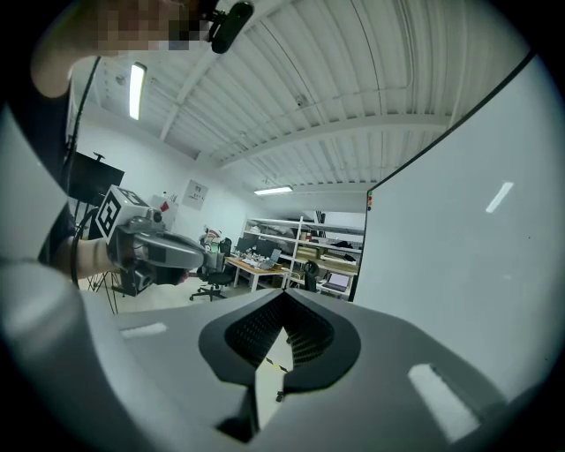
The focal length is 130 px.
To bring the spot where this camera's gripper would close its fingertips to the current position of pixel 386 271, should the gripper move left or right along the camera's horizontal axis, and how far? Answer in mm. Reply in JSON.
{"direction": "right", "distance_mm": 476}

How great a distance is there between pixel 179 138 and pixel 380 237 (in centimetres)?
374.1

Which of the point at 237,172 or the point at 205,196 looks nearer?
the point at 205,196

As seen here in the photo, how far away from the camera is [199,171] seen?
263.7 cm

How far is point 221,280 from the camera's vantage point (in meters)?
1.924

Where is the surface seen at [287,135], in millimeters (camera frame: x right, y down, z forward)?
(30, -1340, 1832)

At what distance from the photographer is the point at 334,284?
1992 millimetres

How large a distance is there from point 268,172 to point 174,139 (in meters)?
2.331

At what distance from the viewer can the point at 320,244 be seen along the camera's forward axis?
2572mm

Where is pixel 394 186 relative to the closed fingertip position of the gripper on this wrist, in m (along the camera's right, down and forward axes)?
(0.559, -0.238, 0.451)

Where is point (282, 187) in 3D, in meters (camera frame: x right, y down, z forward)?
(-0.071, -0.763, 2.806)

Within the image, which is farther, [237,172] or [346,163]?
[237,172]

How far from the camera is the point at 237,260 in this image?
246.8cm

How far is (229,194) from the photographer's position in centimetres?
338.6

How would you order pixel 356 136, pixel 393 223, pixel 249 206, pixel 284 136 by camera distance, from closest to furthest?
pixel 393 223 → pixel 356 136 → pixel 284 136 → pixel 249 206

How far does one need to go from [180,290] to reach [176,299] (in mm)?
361

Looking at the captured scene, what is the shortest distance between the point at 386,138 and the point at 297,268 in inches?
114.28

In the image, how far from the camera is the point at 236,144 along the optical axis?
89.77 inches

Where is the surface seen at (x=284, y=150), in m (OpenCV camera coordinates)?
(-0.012, -1.308, 2.234)

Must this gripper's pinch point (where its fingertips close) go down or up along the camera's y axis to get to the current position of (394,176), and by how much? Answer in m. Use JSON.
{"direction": "up", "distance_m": 0.296}

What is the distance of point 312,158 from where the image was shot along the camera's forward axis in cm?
228.3

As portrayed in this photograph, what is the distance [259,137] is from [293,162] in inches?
33.07

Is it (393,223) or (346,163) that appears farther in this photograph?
(346,163)

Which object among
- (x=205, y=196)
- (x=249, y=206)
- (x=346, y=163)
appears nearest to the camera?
(x=346, y=163)

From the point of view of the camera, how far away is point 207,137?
213.8 cm

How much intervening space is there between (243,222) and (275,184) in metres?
1.455

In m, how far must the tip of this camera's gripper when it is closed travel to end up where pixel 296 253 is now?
2.796
